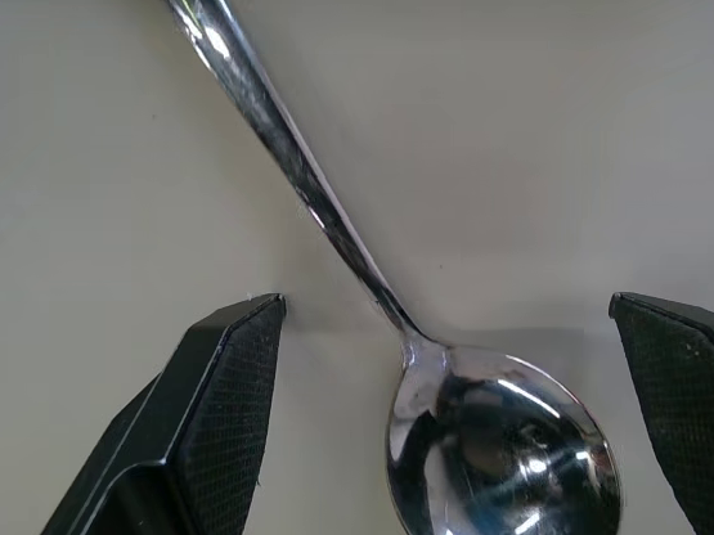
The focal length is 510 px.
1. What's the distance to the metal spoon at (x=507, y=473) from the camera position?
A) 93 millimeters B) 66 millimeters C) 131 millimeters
A
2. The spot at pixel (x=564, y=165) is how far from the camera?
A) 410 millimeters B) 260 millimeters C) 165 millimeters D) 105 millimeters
D
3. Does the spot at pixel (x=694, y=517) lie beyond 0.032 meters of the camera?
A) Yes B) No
A
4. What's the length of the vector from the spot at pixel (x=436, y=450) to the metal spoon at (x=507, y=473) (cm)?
1.4 centimeters.
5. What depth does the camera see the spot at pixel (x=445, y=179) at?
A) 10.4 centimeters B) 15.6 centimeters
A
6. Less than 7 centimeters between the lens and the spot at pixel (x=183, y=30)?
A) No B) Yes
A
